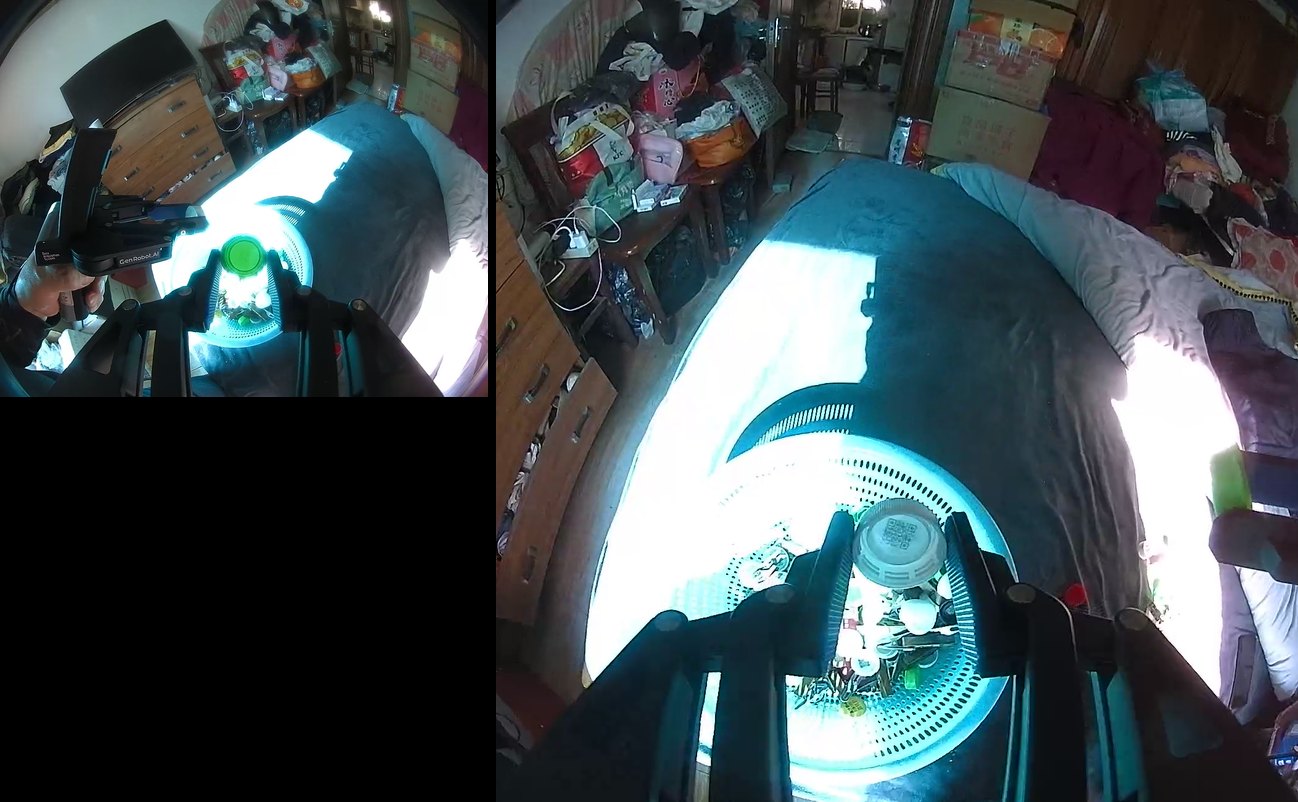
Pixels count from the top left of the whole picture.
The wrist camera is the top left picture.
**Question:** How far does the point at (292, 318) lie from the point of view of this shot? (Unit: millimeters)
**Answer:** It's roughly 67 mm from the lens.

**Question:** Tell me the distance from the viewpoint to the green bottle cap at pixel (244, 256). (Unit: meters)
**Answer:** Depth: 0.111 m.

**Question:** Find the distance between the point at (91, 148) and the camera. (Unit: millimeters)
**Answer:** Around 85 mm.

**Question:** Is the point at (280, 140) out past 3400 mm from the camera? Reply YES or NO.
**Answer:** NO

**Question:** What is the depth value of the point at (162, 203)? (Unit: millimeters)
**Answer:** I'd say 1218 mm.

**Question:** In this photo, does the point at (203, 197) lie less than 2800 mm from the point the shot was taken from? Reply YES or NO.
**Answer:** YES

